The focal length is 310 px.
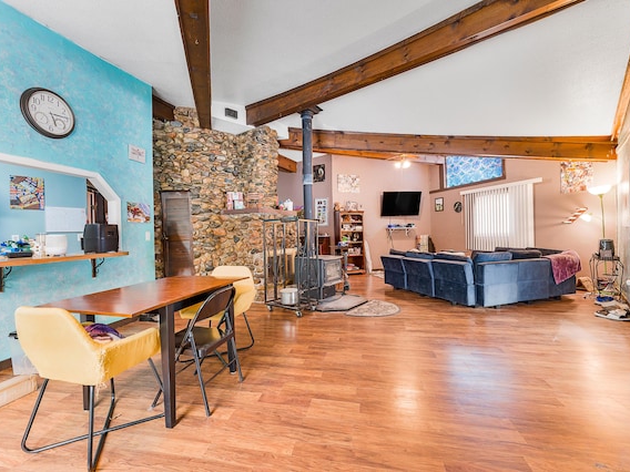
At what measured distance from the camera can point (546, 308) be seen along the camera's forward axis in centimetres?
447

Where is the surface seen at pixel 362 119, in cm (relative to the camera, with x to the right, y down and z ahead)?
(80, -202, 534)

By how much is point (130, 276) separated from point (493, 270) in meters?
4.78

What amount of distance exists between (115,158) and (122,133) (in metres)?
0.33

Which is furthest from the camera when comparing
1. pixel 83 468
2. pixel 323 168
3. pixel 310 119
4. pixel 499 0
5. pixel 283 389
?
pixel 323 168

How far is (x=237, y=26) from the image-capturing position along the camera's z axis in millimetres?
2925

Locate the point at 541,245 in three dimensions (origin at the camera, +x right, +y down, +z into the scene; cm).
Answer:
(470, 19, 657)

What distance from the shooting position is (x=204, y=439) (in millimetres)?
1676

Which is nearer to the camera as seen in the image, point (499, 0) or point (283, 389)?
point (283, 389)

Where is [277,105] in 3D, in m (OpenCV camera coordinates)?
(-0.57, -1.97, 4.65)

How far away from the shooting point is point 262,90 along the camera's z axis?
4425 millimetres

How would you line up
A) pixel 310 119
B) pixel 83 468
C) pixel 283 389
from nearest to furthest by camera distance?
pixel 83 468, pixel 283 389, pixel 310 119

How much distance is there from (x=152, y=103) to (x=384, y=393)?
4548mm

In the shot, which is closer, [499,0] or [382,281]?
[499,0]

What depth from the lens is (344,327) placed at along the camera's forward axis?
3.62m

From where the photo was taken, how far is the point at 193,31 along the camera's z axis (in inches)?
95.8

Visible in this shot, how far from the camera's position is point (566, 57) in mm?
3294

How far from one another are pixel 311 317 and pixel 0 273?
308 cm

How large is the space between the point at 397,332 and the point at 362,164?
5.80 metres

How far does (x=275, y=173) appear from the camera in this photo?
5.73 m

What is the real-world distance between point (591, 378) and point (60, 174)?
4872 millimetres

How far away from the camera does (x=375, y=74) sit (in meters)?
3.52

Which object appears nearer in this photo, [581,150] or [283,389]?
[283,389]
